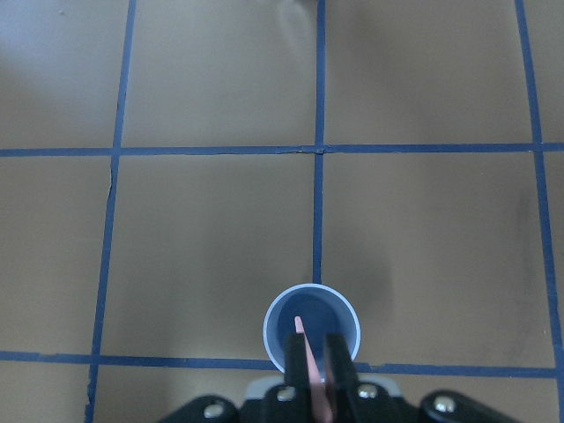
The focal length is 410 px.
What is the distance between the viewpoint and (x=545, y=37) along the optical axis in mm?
479

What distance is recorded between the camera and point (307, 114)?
19.05 inches

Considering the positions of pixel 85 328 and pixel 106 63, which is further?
pixel 106 63

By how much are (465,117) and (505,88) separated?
0.059 m

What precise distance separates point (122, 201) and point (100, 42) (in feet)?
0.706

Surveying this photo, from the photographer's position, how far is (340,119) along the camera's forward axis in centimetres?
47.9

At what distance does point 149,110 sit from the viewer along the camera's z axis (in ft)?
1.645

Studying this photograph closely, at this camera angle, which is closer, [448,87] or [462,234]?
[462,234]

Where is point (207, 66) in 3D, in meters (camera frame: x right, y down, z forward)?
(-0.094, -0.179, 0.507)

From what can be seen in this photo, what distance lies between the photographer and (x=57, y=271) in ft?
1.542

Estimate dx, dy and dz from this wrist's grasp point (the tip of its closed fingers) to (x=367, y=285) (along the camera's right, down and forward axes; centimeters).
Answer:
(7.7, 2.1, 27.9)

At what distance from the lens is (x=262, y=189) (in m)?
0.470

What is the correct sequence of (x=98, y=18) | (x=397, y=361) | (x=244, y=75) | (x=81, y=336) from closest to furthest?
(x=397, y=361), (x=81, y=336), (x=244, y=75), (x=98, y=18)

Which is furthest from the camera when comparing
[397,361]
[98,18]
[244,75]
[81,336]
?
[98,18]

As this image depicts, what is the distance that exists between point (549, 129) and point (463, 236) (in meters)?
0.159

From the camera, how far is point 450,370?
41.6 cm

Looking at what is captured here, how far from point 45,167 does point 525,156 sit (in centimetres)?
56.0

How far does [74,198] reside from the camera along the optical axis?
0.486m

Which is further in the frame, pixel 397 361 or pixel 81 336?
pixel 81 336

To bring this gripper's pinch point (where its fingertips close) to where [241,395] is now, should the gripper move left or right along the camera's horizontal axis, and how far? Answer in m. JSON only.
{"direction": "left", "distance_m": 0.055}

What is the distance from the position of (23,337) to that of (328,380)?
1.476 feet

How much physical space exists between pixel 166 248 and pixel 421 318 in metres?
0.287

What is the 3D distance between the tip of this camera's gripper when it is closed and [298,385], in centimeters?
4.3

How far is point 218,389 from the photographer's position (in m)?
0.430

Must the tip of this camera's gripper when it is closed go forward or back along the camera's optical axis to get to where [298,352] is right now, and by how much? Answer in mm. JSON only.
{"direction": "back", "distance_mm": 19}

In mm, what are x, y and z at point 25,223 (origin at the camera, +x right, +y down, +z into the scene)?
(-307, 14, 485)

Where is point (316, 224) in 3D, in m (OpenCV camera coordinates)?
(0.037, 0.014, 0.457)
